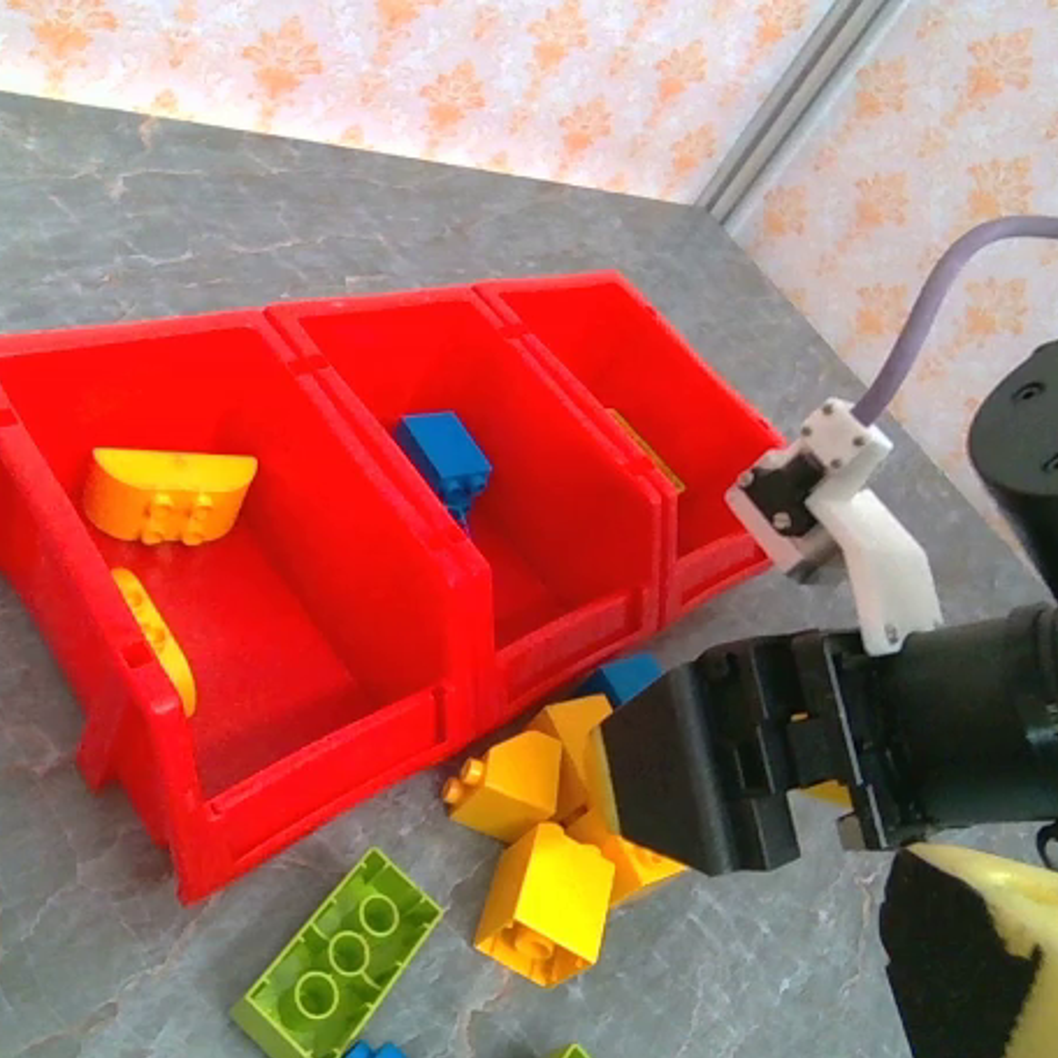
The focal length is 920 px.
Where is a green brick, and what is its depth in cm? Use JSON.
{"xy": [307, 1008], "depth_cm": 26.8}
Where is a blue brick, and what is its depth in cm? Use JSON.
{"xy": [437, 441], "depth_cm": 42.2}
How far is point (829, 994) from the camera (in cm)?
36.4
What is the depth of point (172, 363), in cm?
33.2
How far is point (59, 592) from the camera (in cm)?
29.1
